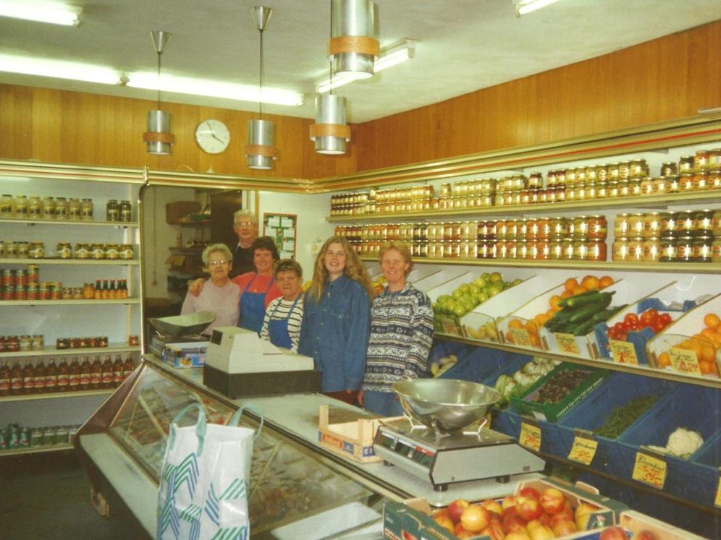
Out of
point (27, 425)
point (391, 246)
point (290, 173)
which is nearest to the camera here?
point (391, 246)

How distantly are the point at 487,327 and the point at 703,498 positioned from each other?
1944 mm

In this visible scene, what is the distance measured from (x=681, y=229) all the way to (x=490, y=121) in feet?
9.32

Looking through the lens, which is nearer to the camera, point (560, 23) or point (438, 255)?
point (560, 23)

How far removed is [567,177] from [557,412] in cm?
160

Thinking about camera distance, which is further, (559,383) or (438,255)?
(438,255)

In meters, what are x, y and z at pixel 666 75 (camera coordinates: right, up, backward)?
(2.16, 1.37, -4.87)

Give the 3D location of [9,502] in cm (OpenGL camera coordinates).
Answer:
(-265, -175, -522)

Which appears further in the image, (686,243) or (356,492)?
(686,243)

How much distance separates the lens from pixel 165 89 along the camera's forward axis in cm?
626

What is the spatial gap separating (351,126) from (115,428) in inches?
200

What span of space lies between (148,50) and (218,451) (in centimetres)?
428

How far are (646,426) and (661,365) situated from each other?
1.15 ft

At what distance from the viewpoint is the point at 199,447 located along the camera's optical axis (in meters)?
2.33

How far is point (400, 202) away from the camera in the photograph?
641 cm

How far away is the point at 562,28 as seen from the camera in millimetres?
4745

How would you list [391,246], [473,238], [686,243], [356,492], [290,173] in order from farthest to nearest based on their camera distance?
[290,173] > [473,238] > [391,246] > [686,243] > [356,492]

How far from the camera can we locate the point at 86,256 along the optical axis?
6499mm

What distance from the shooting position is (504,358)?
5.35 m

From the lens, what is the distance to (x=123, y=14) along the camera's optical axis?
4.72 metres

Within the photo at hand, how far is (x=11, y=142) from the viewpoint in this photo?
677cm

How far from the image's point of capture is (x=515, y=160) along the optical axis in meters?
5.00

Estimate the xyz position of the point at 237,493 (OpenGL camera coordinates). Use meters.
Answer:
(-0.40, -0.72, -2.23)
